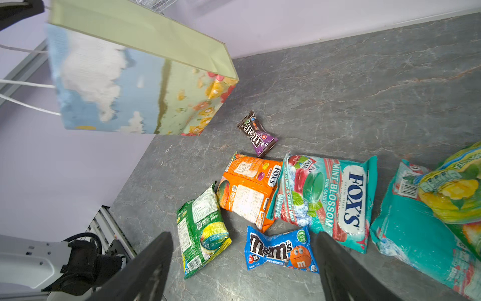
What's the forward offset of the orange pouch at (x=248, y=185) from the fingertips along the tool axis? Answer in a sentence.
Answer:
Ignoring sideways offset, the orange pouch at (x=248, y=185) is ahead of the fingertips along the gripper's pointing direction by 21.0 centimeters.
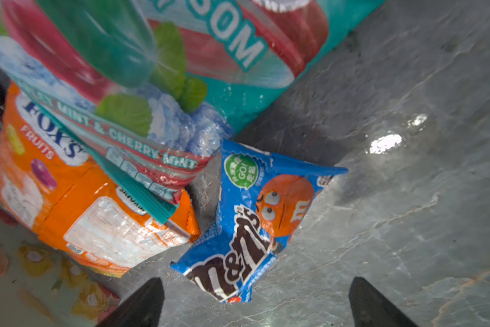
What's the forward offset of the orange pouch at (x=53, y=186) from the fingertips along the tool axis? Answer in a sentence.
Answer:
Ignoring sideways offset, the orange pouch at (x=53, y=186) is ahead of the fingertips along the gripper's pointing direction by 4.1 centimeters.
